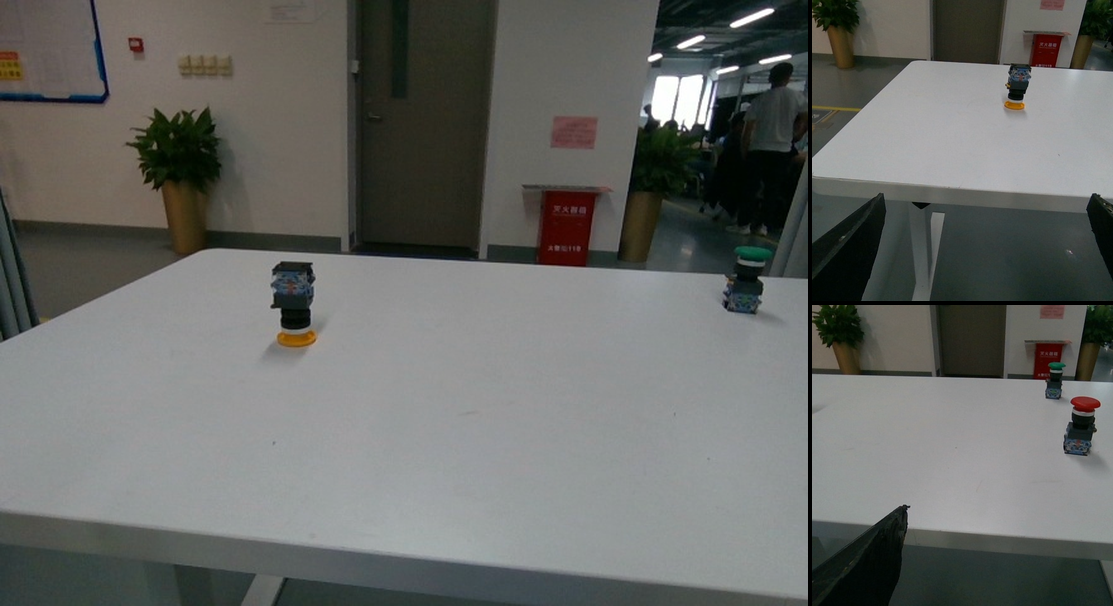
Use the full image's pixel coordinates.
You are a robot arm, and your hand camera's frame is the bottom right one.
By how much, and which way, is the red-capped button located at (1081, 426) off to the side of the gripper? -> I'd say 11.7 cm right.
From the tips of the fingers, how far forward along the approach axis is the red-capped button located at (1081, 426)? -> It's 23.4 cm.
